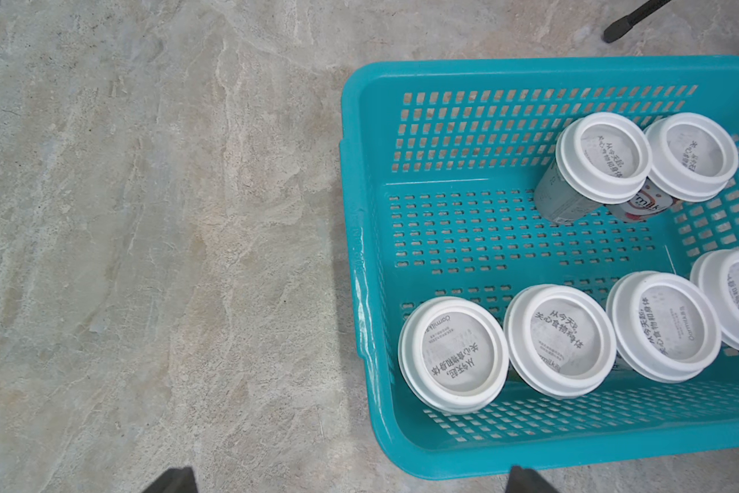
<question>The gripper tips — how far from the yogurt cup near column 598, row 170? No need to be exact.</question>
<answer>That's about 0.29 m.</answer>
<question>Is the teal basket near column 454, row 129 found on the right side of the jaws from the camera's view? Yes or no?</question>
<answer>Yes.</answer>
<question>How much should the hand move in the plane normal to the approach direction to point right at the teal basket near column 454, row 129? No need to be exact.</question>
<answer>It's 0.08 m right and 0.04 m up in the gripper's frame.</answer>
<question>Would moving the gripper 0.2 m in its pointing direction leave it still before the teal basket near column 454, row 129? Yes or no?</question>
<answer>Yes.</answer>
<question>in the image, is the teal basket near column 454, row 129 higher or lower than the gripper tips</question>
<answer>The teal basket near column 454, row 129 is higher in the image.</answer>
